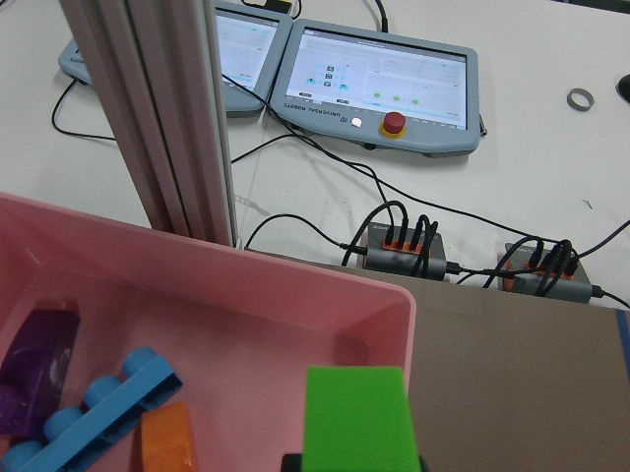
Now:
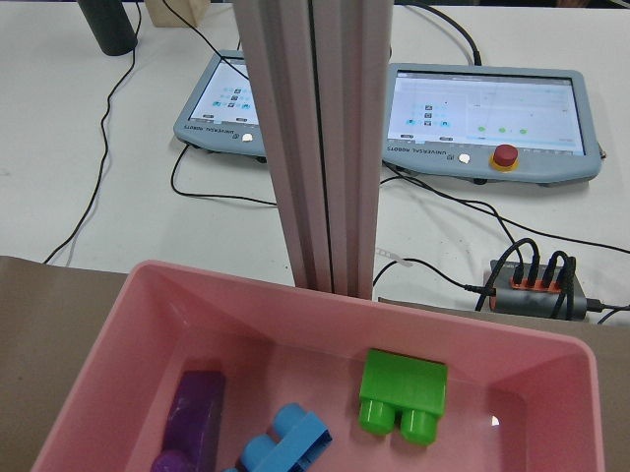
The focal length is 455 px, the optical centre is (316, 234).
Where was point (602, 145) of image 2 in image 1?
[485, 122]
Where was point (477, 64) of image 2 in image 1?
[384, 31]
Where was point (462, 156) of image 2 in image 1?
[354, 120]
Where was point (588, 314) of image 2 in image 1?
[447, 275]
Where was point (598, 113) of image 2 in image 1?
[487, 92]
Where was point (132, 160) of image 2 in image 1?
[9, 91]
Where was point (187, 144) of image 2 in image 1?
[74, 78]
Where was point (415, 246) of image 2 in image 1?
[301, 204]
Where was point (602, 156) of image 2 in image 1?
[483, 133]
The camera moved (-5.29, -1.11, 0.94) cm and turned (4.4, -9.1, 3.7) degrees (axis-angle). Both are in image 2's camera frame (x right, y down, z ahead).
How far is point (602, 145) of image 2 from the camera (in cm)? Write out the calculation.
In image 1: (485, 122)
Lens distortion: small
Without the rotation = (485, 122) rotated by (-4.4, 9.1, -3.7) degrees = (562, 138)
Shift in x = 562 - 602 = -40 px
Pixels from centre = 562 - 316 = 246 px
Depth = (focal length * move right - pixels from centre * move ahead) / shift = (455 * (-5.29) - 246 * 0.94) / (-40) = (-2406.95 - 231.24) / (-40) = -2638.19 / (-40) = 66.0 cm
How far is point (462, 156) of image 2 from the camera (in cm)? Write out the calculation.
In image 1: (354, 120)
Lens distortion: small
Without the rotation = (354, 120) rotated by (-4.4, 9.1, -3.7) degrees = (421, 150)
Shift in x = 421 - 462 = -41 px
Pixels from centre = 421 - 316 = 105 px
Depth = (focal length * move right - pixels from centre * move ahead) / shift = (455 * (-5.29) - 105 * 0.94) / (-41) = (-2406.95 - 98.7) / (-41) = -2505.65 / (-41) = 61.1 cm
